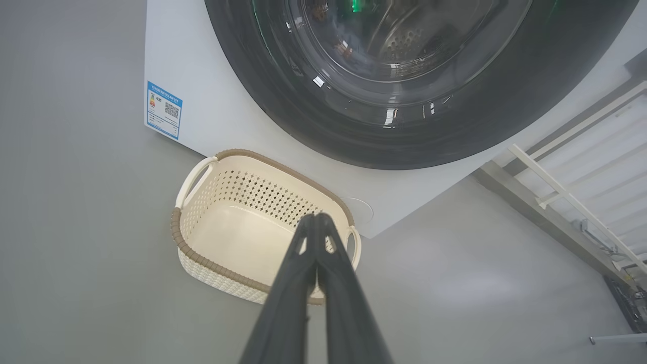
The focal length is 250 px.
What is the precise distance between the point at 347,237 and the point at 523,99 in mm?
339

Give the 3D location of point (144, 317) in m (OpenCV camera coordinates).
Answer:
(-0.257, 0.201, 0.343)

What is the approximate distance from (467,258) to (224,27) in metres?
0.95

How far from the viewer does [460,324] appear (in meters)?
0.64

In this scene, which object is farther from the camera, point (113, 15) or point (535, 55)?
point (113, 15)

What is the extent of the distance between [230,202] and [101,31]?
0.59 metres

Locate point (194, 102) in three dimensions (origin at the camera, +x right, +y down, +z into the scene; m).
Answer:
(-0.229, -0.134, 0.432)

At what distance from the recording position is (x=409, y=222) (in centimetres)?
78.9

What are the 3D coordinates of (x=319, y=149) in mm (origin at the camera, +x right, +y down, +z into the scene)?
(-6, -45, 406)

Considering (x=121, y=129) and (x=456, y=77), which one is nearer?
(x=456, y=77)

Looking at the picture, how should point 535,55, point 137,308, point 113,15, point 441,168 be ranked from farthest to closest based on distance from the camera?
1. point 113,15
2. point 441,168
3. point 137,308
4. point 535,55

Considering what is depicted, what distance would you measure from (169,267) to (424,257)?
65.0 cm

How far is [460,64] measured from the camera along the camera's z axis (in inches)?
12.82

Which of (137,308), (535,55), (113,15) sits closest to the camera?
(535,55)

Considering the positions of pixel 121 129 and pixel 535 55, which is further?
pixel 121 129

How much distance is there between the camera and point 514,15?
267mm

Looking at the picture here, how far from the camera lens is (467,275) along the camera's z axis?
0.79 metres

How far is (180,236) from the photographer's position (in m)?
0.30

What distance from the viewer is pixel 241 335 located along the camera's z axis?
387mm

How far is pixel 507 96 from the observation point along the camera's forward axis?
300 mm

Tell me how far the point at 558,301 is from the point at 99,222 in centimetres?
154.1

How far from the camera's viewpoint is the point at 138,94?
1.802 ft

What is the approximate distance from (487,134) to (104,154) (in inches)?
25.40
